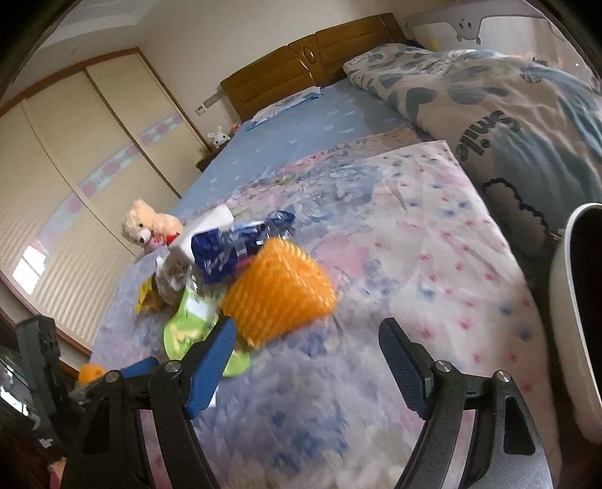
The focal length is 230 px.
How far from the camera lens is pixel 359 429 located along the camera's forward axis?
0.110 m

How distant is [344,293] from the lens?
18.3cm

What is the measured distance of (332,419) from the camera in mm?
122

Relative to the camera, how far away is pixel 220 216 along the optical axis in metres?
0.256

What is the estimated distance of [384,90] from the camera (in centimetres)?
67.5

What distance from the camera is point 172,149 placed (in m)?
1.812

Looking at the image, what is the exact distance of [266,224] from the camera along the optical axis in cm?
20.0

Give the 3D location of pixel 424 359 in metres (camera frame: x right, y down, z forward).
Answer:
(0.045, 0.038, 0.074)

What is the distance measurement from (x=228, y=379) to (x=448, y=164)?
336 millimetres

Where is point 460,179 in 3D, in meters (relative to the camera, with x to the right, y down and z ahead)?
(0.172, -0.088, 0.206)

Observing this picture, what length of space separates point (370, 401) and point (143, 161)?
7.183 feet

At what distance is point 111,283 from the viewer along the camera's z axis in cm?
112.3

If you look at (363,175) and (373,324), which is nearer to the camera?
(373,324)

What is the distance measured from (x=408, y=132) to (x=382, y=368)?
54.1 cm

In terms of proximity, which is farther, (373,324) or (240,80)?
(240,80)

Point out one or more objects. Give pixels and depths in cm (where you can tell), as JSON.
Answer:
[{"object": "green wrapper", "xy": [187, 323], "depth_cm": 17.1}, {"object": "orange foam net", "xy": [278, 289]}]

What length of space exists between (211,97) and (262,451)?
266.3 cm

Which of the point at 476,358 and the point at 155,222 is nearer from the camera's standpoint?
the point at 476,358
